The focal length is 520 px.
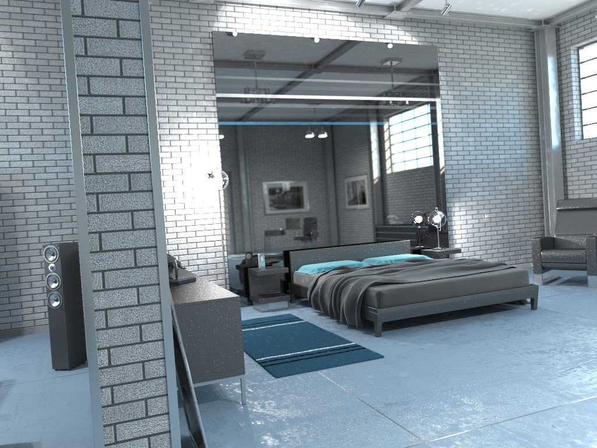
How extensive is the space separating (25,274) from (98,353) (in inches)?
180

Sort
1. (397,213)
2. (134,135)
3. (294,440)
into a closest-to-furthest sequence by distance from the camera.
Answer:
(134,135), (294,440), (397,213)

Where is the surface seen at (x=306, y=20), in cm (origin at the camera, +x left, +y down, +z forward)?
(-11, -280, 709)

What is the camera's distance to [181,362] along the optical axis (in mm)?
2380

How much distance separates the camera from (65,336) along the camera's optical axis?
422 cm

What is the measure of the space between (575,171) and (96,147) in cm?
827

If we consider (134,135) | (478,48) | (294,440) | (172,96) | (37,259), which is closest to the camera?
(134,135)

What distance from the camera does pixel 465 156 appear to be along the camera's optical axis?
26.5 ft

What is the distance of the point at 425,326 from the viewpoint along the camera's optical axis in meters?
4.93

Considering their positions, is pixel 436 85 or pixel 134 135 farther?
pixel 436 85

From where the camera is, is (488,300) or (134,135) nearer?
(134,135)

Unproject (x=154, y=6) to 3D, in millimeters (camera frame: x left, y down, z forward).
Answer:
(1771, -2672, 6345)

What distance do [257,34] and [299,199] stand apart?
2.20 m

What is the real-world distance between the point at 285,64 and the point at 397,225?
2.73 m

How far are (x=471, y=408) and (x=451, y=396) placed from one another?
0.67 feet

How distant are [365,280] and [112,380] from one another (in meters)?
3.38

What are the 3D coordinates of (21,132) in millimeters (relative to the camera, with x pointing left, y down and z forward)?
(3115, -1032, 5809)

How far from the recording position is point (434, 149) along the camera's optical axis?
7691 millimetres

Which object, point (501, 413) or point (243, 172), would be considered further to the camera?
point (243, 172)

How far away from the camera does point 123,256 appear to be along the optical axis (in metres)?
1.95

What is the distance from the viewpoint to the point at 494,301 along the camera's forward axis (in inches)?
202

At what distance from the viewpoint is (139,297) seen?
6.44ft

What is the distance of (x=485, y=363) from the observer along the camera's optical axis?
374 centimetres
